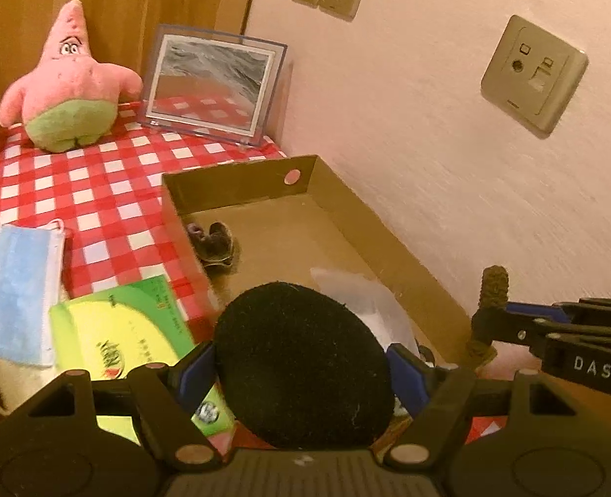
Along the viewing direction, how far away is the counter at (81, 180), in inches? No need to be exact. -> around 17 in
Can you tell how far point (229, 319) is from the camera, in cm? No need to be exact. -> around 14 cm
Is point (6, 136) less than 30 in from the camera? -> yes
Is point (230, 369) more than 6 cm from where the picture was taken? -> yes
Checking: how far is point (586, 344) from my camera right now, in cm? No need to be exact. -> around 13 cm
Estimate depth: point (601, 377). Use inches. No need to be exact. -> around 4 in
